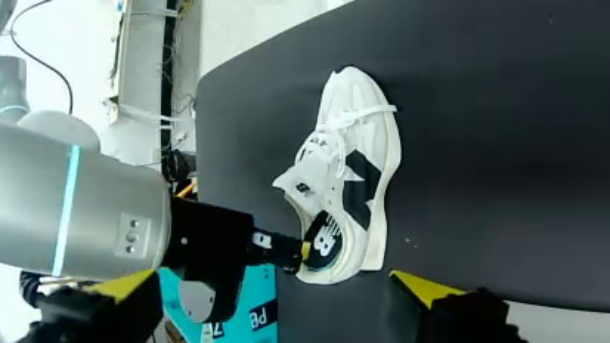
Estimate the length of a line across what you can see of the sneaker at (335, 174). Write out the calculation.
True span ≈ 28.7 cm
Endpoints: (317, 285), (354, 67)
Span in the image = √((354 - 317)² + (285 - 67)²) = 221 px
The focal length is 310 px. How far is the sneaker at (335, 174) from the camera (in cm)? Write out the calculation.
Distance = focal length × true span / span in the image = 310 × 28.7 / 221 = 40.3 cm
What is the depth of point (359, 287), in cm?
44.3
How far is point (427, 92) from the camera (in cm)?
34.2
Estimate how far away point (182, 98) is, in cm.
311.5
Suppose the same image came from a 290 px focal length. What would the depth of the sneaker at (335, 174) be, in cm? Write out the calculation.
Distance = focal length × true span / span in the image = 290 × 28.7 / 221 = 37.7 cm
